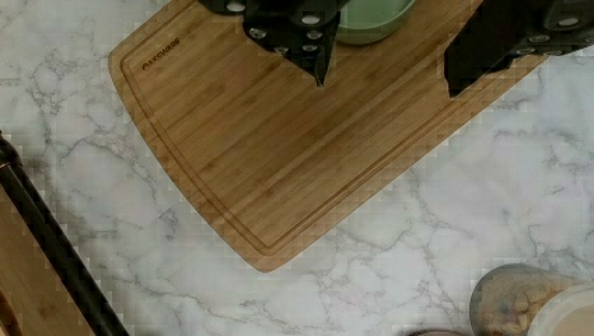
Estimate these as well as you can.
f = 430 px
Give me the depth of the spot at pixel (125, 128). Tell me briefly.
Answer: 18.5 inches from the camera.
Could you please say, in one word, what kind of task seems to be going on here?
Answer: Manipulation
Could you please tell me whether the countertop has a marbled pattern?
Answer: Yes, it does.
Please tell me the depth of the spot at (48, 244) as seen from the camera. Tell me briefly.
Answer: 14.5 inches.
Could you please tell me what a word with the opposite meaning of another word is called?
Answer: A word with the opposite meaning of another is called an antonym.
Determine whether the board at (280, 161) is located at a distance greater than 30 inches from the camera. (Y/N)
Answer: N.
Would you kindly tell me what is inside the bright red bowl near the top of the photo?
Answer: The bowl near the top is green, not bright red, and its contents can't be made out.
